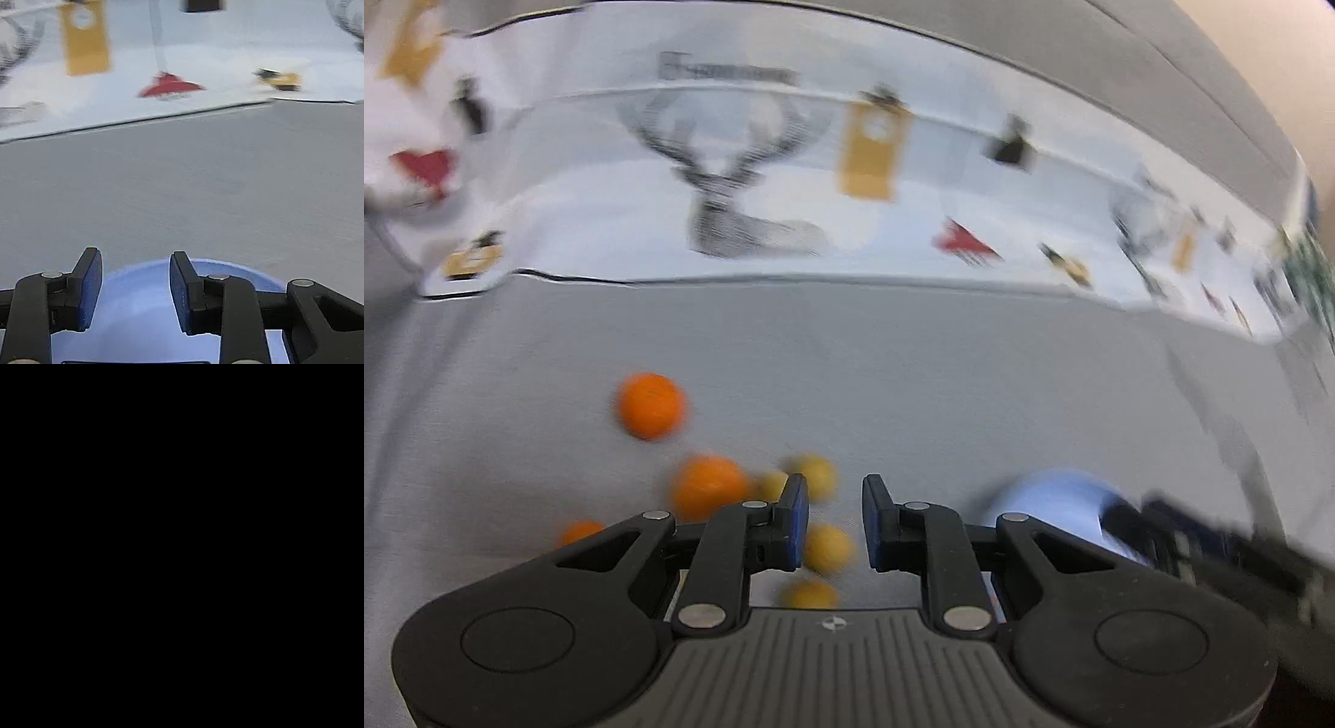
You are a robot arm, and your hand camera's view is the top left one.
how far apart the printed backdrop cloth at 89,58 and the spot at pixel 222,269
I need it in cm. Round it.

It comes to 36 cm.

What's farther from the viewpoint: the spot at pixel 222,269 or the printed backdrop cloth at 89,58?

The printed backdrop cloth at 89,58 is the farther one.

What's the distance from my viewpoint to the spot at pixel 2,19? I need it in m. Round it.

Close to 0.44 m.

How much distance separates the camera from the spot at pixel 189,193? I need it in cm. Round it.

Its depth is about 34 cm.

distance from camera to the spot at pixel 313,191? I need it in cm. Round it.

The depth is 34 cm.

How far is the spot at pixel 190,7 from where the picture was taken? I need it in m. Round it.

Depth: 0.49 m.

